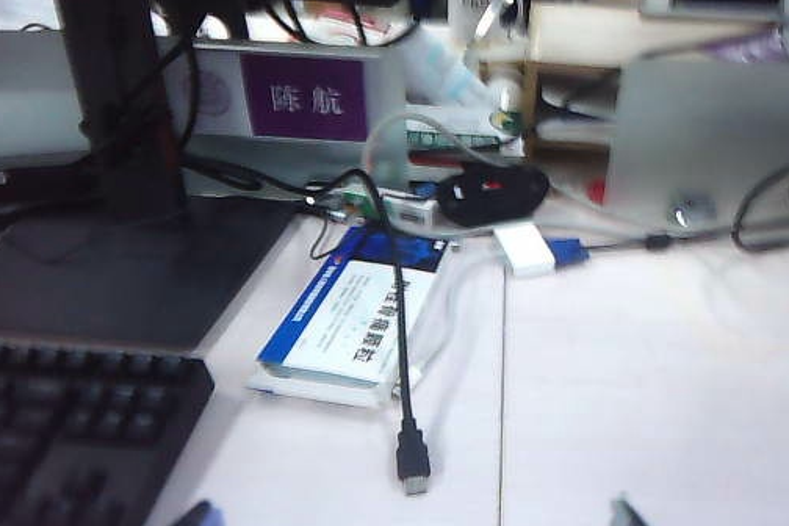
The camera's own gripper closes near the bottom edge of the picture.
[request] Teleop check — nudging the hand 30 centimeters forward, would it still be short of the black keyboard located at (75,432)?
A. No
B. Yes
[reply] A.
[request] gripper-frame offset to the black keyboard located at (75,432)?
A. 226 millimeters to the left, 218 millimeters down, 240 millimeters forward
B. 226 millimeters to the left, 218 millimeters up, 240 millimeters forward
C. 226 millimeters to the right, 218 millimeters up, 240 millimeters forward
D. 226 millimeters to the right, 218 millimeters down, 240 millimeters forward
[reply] A.
